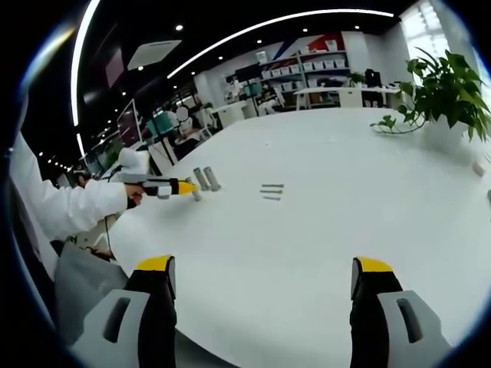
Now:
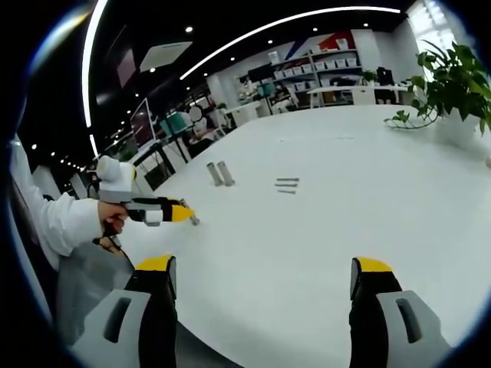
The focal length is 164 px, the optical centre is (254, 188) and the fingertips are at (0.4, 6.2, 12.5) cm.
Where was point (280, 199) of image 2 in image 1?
[266, 205]
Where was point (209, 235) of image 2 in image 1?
[197, 241]
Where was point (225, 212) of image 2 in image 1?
[212, 219]
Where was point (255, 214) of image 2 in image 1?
[242, 220]
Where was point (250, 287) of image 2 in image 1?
[240, 291]
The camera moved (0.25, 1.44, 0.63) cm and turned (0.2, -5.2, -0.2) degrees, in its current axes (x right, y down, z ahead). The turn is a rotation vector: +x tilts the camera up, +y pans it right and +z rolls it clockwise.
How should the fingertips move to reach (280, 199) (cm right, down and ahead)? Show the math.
Same point in image 1: (266, 205)
Lens distortion: small
With the camera's turn undone = (266, 205) rotated by (-0.2, 5.2, 0.2) degrees = (281, 206)
Parallax in y = 206 − 199 = 7 px, too small to triangulate
Estimated depth ≈ 30.7 cm
Right of the camera ≈ 4.7 cm
Down from the camera ≈ 2.1 cm
Offset = (right, down, depth) − fingertips = (4.7, 2.1, 30.7) − (0.4, 6.2, 12.5) = (4.3, -4.1, 18.2) cm
Between the fingers? no
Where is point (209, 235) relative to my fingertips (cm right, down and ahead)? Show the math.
Same point in image 1: (197, 241)
Lens distortion: small
With the camera's turn undone = (197, 241) rotated by (-0.2, 5.2, 0.2) degrees = (213, 240)
Parallax in y = 240 − 235 = 5 px, too small to triangulate
Estimated depth ≈ 28.4 cm
Right of the camera ≈ -8.3 cm
Down from the camera ≈ 8.7 cm
Offset = (right, down, depth) − fingertips = (-8.3, 8.7, 28.4) − (0.4, 6.2, 12.5) = (-8.7, 2.5, 15.9) cm
Between the fingers? no
